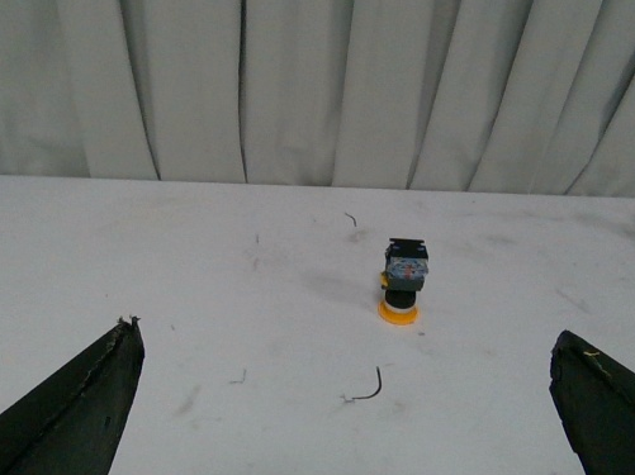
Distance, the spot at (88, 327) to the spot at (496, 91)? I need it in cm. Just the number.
53.0
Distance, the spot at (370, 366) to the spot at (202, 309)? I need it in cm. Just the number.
16.8
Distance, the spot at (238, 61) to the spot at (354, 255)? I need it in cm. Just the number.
26.5
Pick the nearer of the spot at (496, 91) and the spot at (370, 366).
spot at (370, 366)
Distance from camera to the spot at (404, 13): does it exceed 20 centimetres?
yep
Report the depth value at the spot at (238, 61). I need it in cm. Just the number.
58.8
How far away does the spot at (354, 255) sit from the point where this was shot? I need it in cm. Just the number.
57.7
